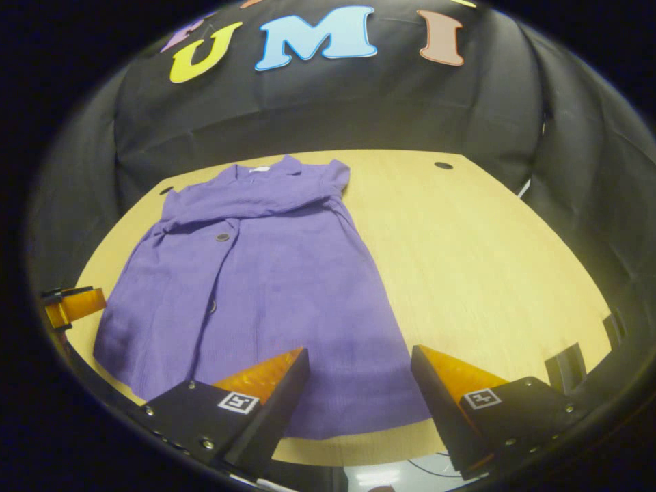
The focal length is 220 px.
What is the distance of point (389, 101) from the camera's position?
1.545 ft

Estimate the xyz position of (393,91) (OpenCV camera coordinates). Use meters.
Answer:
(0.160, -0.489, 0.445)

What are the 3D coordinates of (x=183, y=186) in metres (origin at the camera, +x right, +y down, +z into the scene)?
(-0.474, -0.217, 0.572)

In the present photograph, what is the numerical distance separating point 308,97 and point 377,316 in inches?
24.79

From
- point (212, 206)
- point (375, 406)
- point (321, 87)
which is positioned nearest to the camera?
point (375, 406)

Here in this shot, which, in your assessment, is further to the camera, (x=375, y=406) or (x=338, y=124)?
(x=338, y=124)

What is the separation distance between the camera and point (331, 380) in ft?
0.473

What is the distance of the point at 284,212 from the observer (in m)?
0.340

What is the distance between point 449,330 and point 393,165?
0.419 metres

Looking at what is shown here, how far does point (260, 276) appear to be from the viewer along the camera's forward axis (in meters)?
0.241

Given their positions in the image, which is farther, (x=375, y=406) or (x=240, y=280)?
(x=240, y=280)

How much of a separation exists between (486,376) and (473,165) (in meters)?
0.590

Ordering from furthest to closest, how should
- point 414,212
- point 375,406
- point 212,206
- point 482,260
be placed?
1. point 212,206
2. point 414,212
3. point 482,260
4. point 375,406

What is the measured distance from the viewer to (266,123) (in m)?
0.549

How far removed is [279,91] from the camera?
472mm

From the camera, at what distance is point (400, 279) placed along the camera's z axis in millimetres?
221

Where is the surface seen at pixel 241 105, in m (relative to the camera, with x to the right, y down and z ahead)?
(-0.286, -0.484, 0.504)

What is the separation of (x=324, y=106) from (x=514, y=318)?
0.669 m

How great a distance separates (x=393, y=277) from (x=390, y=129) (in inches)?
21.20

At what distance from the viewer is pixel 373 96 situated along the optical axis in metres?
0.464

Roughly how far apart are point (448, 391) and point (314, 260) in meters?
0.203

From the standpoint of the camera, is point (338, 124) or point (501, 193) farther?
point (338, 124)

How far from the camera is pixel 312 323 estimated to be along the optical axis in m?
0.188
